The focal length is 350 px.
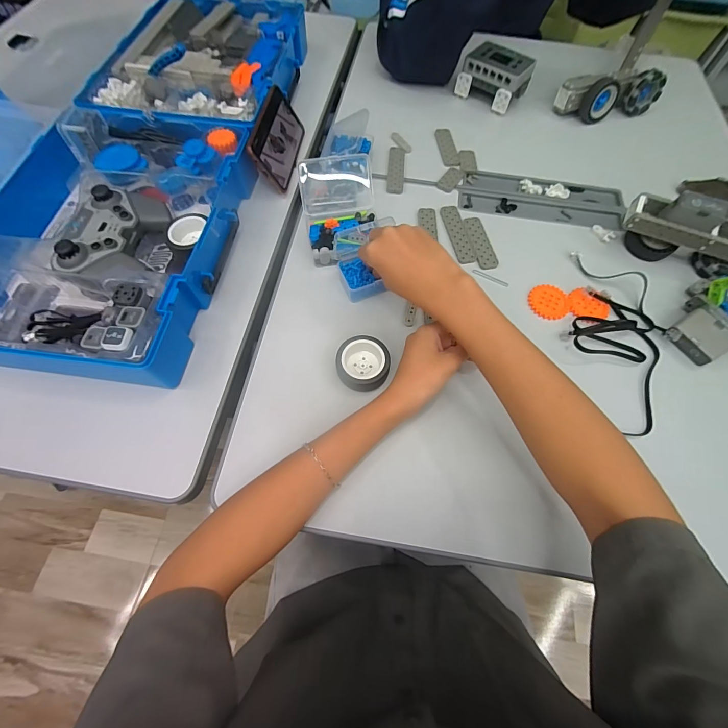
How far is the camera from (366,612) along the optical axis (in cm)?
38.9

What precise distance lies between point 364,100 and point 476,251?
38.0 centimetres

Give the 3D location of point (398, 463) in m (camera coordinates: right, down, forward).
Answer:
(0.036, 0.105, 0.367)

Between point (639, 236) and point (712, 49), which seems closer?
point (639, 236)

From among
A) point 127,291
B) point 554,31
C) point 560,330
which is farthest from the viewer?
point 554,31

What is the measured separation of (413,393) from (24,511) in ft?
3.633

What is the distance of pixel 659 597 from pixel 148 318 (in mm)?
461

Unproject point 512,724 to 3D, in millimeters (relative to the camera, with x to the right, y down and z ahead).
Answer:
(111, 270, 262)

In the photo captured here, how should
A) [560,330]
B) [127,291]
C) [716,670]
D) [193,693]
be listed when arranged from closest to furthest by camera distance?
[716,670]
[193,693]
[127,291]
[560,330]

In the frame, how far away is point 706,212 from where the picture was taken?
0.402 metres

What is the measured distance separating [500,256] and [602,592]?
38.6 cm

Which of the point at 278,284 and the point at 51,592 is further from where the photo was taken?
the point at 51,592

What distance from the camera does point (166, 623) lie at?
237 mm

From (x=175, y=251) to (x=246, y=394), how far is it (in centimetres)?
19.8

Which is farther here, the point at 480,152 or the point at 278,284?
the point at 480,152

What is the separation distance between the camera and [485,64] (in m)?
0.578

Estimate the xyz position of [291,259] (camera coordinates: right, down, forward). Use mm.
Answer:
(-98, -142, 472)

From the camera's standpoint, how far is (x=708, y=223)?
0.412 m

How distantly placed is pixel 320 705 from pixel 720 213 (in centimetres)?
65.1

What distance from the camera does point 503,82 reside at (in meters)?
0.576

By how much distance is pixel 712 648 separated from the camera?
0.190m

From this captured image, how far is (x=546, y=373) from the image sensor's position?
0.940ft

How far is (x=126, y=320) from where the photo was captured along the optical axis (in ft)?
1.138
